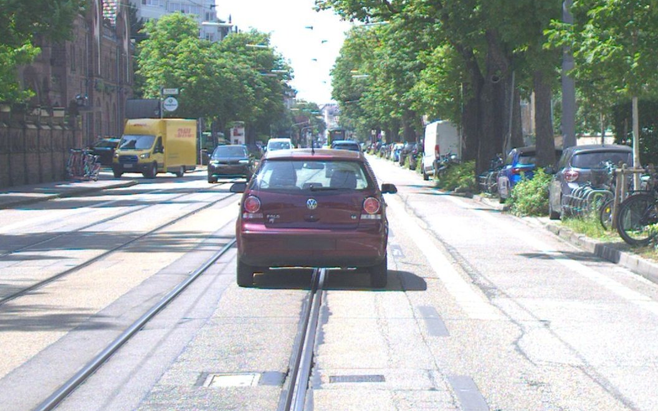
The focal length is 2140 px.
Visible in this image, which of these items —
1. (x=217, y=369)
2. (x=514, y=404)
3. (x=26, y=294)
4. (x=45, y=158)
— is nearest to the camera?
(x=514, y=404)

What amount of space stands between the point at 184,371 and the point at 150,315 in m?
4.69

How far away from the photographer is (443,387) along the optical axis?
13338 mm

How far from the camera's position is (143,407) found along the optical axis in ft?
41.0

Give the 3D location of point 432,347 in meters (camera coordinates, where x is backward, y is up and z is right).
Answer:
(-15.94, -1.05, 0.77)

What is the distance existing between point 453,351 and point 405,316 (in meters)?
3.05

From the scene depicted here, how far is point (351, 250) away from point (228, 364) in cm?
720

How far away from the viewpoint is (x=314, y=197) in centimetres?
2176

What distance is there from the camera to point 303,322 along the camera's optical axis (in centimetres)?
1792

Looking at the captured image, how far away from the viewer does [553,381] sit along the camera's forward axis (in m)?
13.9

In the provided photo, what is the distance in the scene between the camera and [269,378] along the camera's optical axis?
13.8 m

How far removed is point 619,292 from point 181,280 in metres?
4.80

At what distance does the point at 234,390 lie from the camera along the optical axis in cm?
1305

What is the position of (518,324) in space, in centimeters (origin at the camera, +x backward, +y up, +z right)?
(-1811, -101, 161)

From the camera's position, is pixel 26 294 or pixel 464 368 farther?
pixel 26 294

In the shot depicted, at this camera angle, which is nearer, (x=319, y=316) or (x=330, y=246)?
(x=319, y=316)

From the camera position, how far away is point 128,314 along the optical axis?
1880cm

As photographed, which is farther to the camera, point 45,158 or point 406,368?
point 45,158

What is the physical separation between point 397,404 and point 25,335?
17.1 feet

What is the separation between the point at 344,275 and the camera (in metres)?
21.6

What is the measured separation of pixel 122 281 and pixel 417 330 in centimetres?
672

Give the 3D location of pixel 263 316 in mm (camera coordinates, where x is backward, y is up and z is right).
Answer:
(-18566, -952, -573)

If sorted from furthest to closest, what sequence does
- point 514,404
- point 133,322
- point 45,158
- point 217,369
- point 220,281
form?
1. point 45,158
2. point 220,281
3. point 133,322
4. point 217,369
5. point 514,404
